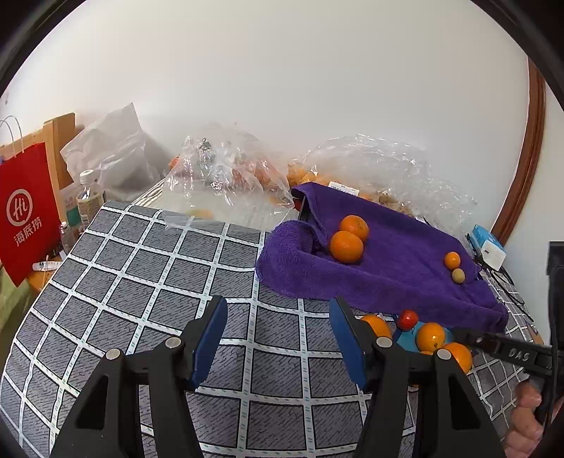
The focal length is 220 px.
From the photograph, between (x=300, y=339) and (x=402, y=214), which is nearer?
(x=300, y=339)

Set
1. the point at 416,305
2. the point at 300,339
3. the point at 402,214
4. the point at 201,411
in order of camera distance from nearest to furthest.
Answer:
1. the point at 201,411
2. the point at 300,339
3. the point at 416,305
4. the point at 402,214

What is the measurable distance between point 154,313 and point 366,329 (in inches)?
5.81

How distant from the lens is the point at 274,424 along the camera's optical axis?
0.323 feet

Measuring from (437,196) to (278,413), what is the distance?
0.491 meters

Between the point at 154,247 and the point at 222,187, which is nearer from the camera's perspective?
the point at 154,247

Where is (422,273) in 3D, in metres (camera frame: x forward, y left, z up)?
(0.257, -0.203, -0.041)

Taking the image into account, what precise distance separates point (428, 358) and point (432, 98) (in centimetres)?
55.3

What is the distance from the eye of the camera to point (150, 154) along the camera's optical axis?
46.0 cm

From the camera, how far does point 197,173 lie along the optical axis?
269 mm

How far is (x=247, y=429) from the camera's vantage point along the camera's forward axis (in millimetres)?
92

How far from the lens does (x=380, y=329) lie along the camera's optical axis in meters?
0.146

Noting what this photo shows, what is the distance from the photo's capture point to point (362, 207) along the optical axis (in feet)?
1.110

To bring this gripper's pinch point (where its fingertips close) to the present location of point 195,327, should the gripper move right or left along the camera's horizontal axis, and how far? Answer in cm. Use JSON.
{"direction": "left", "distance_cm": 3.5}

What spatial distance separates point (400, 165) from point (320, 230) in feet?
0.965

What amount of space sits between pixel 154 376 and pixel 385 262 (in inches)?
10.79

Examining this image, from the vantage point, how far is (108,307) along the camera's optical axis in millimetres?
129

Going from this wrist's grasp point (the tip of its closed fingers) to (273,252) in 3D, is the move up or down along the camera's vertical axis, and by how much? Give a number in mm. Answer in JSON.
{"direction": "up", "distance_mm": 27}

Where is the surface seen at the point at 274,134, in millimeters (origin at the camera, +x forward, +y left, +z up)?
(424, 10, 237)

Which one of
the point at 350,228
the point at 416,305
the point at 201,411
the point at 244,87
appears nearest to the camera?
the point at 201,411

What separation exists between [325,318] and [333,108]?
1.348 feet

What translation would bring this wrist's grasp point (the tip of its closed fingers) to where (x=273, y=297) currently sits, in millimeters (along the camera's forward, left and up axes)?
(53, 5, -11)

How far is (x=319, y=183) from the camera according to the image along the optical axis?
37.6 centimetres

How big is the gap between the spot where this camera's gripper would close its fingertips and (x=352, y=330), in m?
0.058

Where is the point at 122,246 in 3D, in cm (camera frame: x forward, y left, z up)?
(18.1, 16.0, -0.2)

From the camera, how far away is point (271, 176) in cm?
31.0

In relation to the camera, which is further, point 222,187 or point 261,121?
point 261,121
